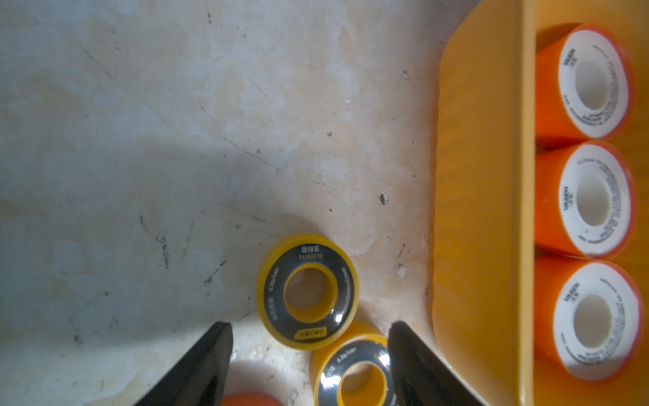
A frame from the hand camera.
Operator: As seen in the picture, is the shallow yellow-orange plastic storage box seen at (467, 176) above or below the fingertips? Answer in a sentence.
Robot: In the picture, the shallow yellow-orange plastic storage box seen at (467, 176) is above the fingertips.
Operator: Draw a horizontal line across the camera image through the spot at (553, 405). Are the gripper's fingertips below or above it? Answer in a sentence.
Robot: The gripper's fingertips appear above the spot at (553, 405) in the camera image.
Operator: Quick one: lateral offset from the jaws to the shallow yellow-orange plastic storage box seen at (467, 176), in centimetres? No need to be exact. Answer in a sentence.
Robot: The side-to-side move that centers the gripper on the shallow yellow-orange plastic storage box seen at (467, 176) is 8 cm to the right.
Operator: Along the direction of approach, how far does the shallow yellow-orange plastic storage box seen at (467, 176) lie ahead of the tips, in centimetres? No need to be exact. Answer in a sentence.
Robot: The approach depth from the fingertips to the shallow yellow-orange plastic storage box seen at (467, 176) is about 5 cm.
